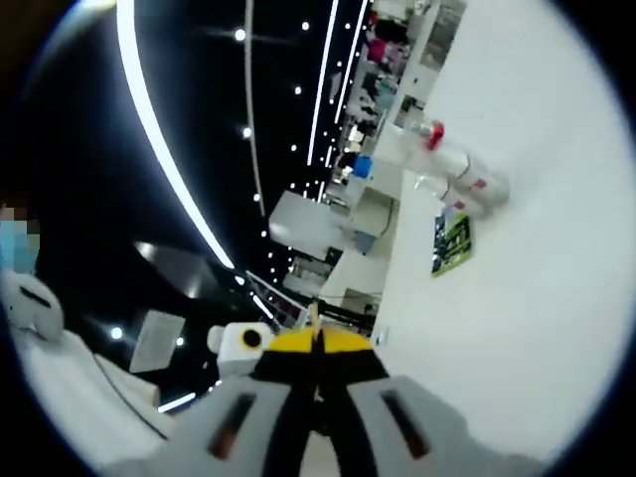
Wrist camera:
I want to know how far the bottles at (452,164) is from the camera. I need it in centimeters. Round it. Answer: Its depth is about 20 cm.
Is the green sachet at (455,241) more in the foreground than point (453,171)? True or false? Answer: false
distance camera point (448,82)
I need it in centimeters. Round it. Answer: It's about 46 cm away.
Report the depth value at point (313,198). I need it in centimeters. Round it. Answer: Roughly 535 cm from the viewpoint.
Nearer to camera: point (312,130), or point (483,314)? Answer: It's point (483,314).
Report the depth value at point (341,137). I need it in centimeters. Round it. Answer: Looks like 522 cm.
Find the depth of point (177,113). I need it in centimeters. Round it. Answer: It's roughly 161 cm from the lens.
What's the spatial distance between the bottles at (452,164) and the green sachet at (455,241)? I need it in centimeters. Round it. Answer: I'd say 15 cm.
